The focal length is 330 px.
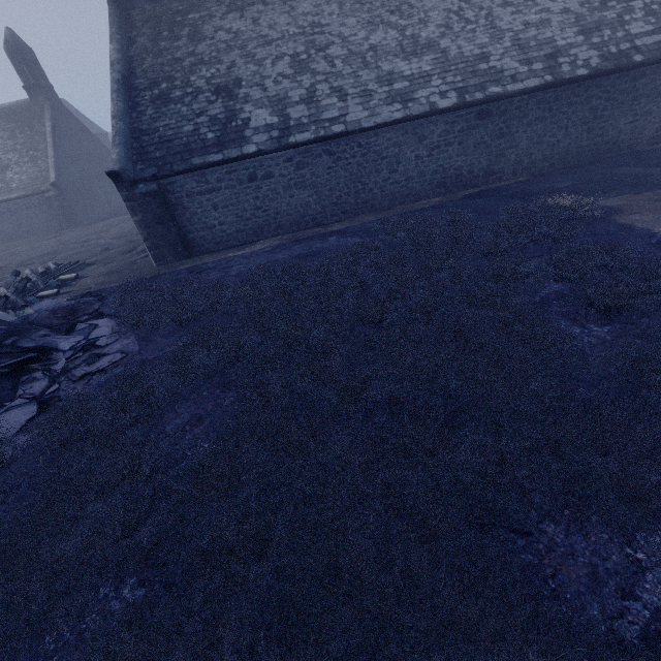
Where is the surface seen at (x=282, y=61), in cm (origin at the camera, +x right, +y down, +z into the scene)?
(-173, -967, 1188)

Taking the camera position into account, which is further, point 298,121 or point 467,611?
point 298,121

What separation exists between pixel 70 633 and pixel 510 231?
9.47 m

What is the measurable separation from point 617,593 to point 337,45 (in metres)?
15.6

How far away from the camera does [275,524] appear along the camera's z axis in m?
3.13

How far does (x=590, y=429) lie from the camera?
10.7ft

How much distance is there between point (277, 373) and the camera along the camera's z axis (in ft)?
16.4

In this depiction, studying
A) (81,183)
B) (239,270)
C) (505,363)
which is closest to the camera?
(505,363)

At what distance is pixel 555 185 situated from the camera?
11.2 m

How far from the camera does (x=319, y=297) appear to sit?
688 centimetres

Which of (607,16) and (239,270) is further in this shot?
(607,16)

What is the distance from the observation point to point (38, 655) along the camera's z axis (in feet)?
8.92

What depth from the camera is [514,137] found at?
39.6 feet

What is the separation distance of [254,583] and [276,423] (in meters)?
1.58

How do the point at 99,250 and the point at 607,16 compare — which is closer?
the point at 607,16

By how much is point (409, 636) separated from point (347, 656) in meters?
0.45

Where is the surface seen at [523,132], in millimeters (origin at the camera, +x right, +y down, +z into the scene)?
(7007, -7195, 12023)

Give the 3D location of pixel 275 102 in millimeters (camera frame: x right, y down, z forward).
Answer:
(-1914, -7887, 11445)

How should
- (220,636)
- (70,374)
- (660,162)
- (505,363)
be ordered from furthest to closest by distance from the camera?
(660,162)
(70,374)
(505,363)
(220,636)

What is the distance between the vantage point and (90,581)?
10.3 feet

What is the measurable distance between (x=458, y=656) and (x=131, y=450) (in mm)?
4209

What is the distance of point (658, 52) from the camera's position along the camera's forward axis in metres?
11.3

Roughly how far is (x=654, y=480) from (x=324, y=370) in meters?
3.45
